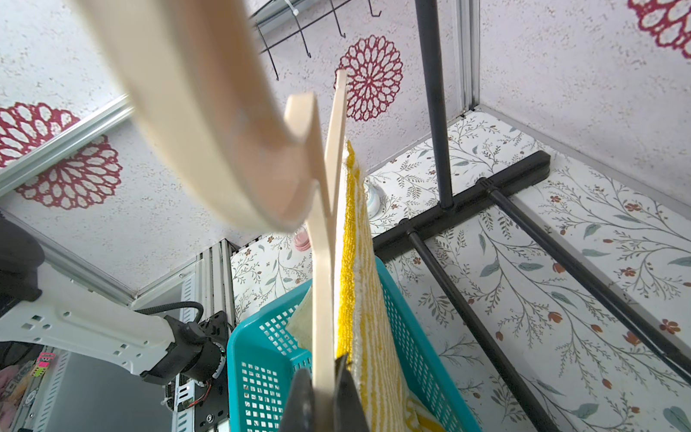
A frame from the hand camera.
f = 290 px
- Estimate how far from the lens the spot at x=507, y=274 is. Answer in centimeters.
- It's about 47.1cm away.
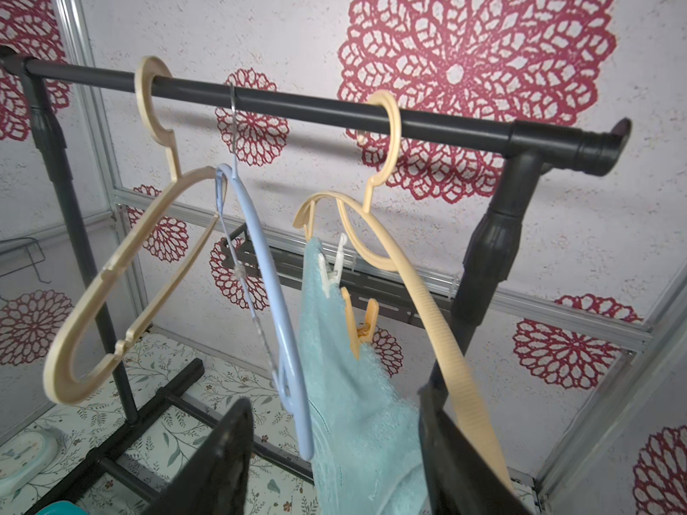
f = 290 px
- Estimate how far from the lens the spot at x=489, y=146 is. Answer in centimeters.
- It's about 19.4cm away.
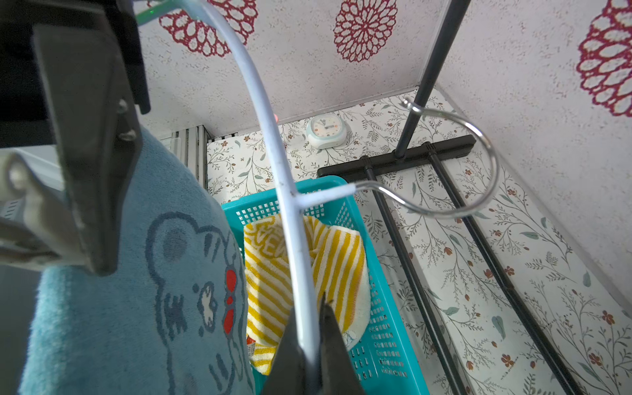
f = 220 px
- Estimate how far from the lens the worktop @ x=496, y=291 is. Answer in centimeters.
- It's about 40.5cm away.
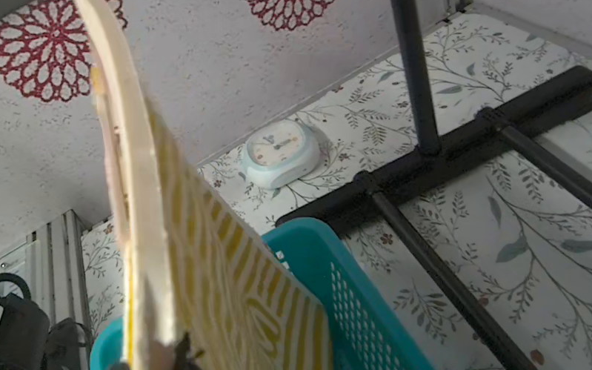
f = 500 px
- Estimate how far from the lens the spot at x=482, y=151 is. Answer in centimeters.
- It's about 65.3cm away.
